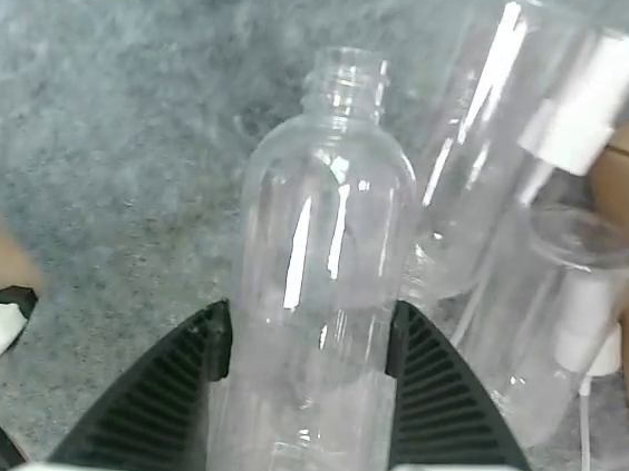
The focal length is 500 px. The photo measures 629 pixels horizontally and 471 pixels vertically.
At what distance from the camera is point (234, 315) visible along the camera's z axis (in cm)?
13.9

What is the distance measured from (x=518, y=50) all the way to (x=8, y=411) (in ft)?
0.82

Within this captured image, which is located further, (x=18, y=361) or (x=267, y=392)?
(x=18, y=361)

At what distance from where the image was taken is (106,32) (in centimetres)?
16.5

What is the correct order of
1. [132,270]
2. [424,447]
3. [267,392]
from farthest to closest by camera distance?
[132,270]
[267,392]
[424,447]

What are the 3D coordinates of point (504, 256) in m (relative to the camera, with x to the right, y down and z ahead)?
(0.075, 0.008, 0.199)

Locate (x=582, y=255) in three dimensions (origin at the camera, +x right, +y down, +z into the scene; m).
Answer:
(0.105, 0.008, 0.199)

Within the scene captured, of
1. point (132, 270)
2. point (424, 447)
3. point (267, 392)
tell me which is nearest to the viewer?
point (424, 447)

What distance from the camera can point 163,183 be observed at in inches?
7.27

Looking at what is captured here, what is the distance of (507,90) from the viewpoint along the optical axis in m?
0.18

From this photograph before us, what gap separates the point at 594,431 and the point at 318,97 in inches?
7.84

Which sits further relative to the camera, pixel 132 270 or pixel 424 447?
pixel 132 270

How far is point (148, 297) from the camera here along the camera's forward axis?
0.663 feet

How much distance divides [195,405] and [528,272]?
15.1 cm

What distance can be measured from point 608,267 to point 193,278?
6.42 inches

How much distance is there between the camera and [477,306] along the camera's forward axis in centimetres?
20.7

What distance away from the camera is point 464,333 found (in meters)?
0.21

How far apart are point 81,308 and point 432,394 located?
0.15m

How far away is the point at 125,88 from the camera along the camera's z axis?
17.2 cm

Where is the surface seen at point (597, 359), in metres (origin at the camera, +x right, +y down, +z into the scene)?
(0.120, 0.053, 0.214)

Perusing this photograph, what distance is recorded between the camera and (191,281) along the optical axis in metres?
0.20

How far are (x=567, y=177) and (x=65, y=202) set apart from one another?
7.33 inches
